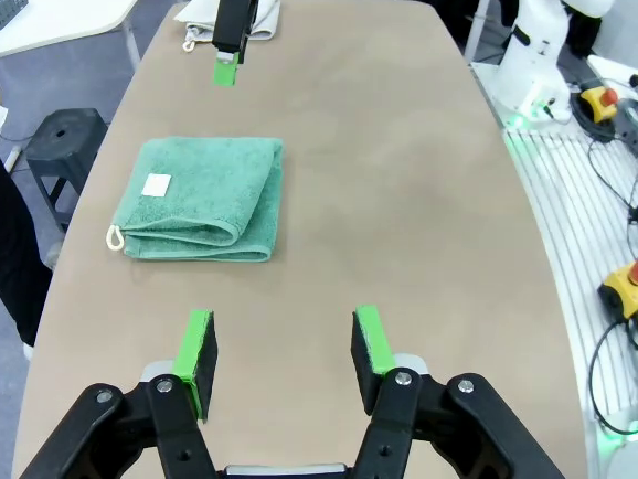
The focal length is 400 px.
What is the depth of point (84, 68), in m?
2.260
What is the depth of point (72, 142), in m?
1.235
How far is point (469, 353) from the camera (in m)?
0.360
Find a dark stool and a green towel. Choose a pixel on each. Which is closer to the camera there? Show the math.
Dark stool: at (62, 148), depth ≈ 122.4 cm
Green towel: at (216, 211), depth ≈ 44.0 cm
Comparison: 44.0 < 122.4
Closer: green towel
